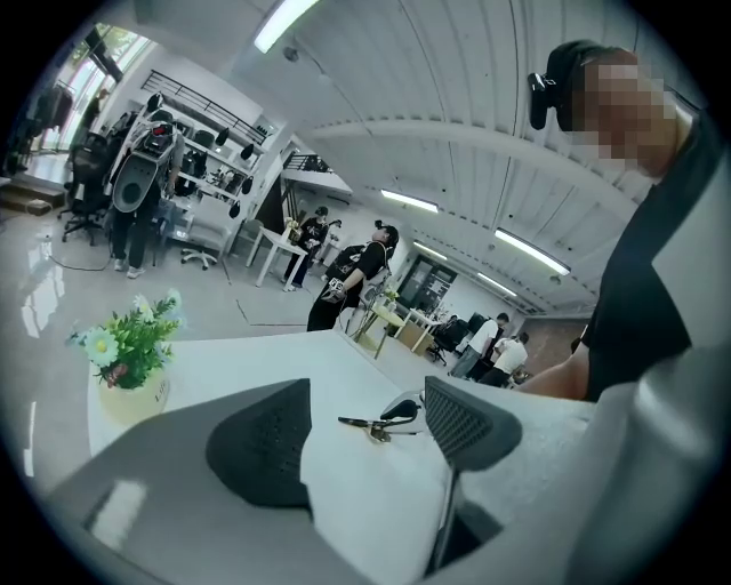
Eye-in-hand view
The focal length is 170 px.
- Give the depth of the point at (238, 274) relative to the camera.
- 2.19 m
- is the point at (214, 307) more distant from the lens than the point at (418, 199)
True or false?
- false
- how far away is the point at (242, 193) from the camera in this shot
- 2.02 m
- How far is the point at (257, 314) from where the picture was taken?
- 1.75 m
